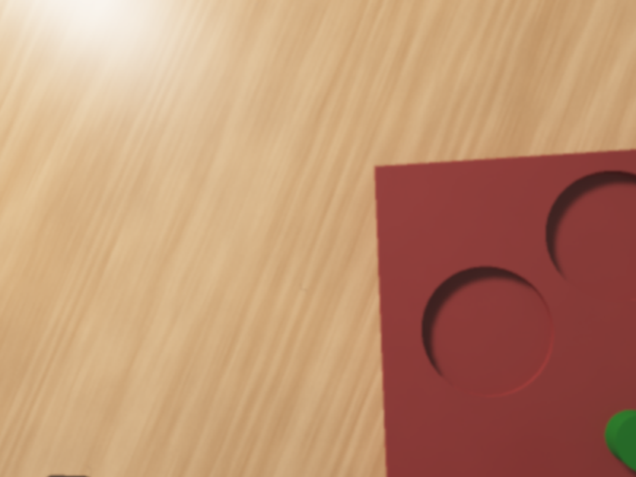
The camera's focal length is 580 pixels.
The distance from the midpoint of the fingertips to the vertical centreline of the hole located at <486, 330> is 0.053m.
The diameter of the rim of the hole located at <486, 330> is 0.039m.
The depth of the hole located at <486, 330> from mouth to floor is 0.004m.
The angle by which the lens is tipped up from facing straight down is 13 degrees.
